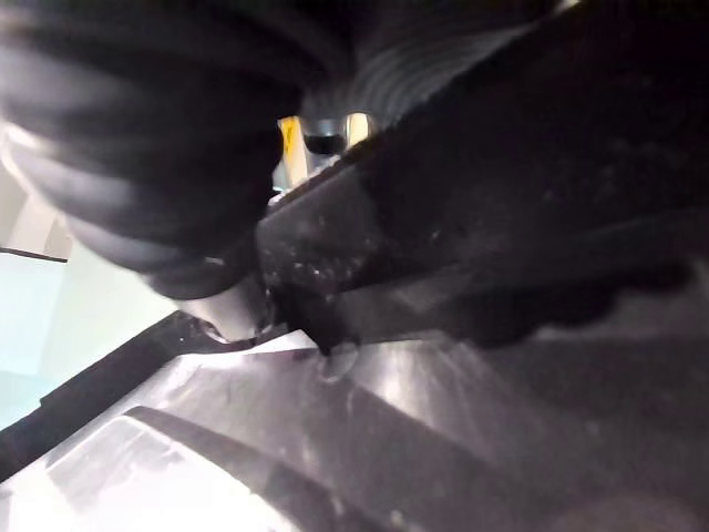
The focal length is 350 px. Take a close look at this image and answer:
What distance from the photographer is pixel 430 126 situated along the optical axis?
104mm

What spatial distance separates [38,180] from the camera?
0.289ft

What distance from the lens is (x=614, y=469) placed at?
9.4 centimetres

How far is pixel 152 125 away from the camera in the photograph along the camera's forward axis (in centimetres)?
6.2

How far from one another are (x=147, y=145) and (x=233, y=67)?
2.7cm

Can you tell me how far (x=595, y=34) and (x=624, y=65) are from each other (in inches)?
0.40

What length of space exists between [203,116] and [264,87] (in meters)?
0.013

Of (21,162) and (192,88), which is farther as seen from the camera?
(21,162)

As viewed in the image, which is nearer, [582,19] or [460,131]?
[582,19]

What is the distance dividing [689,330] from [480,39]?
3.37 inches

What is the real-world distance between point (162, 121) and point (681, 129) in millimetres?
112

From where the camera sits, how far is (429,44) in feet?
0.315

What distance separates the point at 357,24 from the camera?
0.086m

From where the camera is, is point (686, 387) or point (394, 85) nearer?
point (686, 387)

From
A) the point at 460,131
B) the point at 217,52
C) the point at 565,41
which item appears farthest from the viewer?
the point at 460,131

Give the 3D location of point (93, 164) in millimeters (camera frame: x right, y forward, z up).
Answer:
(-60, 85, 30)

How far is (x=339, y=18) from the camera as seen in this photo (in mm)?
85

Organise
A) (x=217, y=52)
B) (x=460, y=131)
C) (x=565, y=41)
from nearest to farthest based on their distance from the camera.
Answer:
(x=217, y=52)
(x=565, y=41)
(x=460, y=131)

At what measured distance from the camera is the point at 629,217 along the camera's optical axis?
77 mm

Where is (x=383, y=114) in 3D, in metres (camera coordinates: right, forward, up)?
(0.013, 0.098, 0.048)

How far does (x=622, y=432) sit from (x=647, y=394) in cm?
1.5

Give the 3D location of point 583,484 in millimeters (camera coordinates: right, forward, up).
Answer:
(71, 100, -58)

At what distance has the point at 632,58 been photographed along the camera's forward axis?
0.067m
